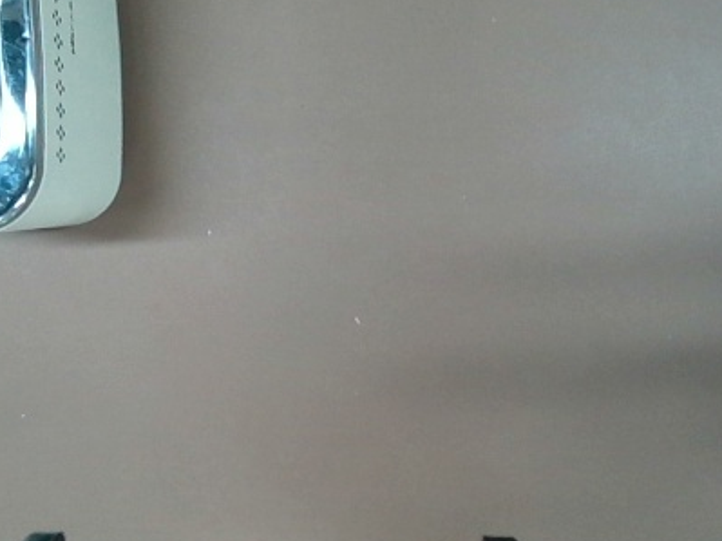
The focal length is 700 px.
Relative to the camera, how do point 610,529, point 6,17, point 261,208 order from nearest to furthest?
1. point 6,17
2. point 261,208
3. point 610,529

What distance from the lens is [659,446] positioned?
0.60m

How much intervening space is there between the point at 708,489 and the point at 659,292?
7.05 inches

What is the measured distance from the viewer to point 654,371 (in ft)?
1.94

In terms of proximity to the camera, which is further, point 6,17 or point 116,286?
point 116,286

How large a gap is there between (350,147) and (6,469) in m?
0.40

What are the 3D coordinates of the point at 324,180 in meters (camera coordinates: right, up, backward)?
(-0.030, 0.071, -0.564)

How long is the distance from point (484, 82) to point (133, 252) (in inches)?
12.22

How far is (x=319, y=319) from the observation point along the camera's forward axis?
0.58 metres

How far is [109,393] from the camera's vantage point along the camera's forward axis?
0.58 meters

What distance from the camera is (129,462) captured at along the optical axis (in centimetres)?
58.4

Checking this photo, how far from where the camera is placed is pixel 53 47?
0.41 metres

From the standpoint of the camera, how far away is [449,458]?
1.947 feet

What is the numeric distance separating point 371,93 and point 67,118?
0.23m

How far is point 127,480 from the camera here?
0.59m

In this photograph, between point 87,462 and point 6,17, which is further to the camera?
point 87,462

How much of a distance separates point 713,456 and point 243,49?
0.51 m

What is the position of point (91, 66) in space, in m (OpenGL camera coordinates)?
(-0.181, 0.137, -0.466)

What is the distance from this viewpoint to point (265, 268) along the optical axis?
1.872 feet

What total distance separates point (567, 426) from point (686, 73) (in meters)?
0.29

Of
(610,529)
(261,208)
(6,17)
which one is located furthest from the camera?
(610,529)

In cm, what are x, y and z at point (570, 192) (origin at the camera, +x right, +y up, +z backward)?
(16.6, 6.1, -57.2)
